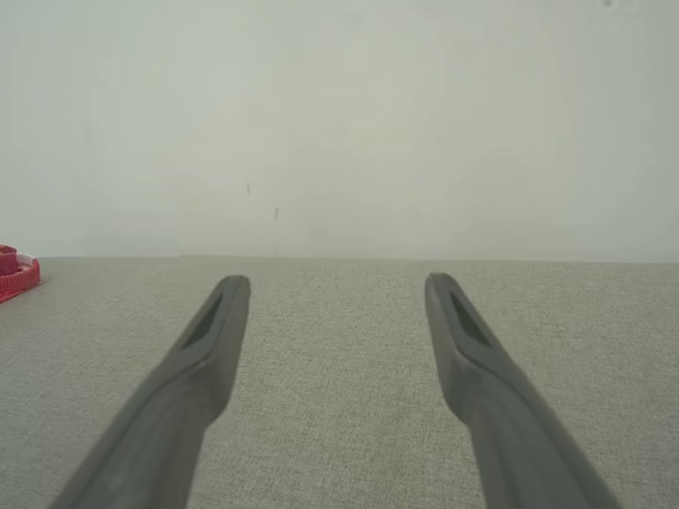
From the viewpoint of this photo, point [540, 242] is 0.486 meters away.
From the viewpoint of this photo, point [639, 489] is 0.158 meters away.
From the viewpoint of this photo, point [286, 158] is 0.553 meters away.
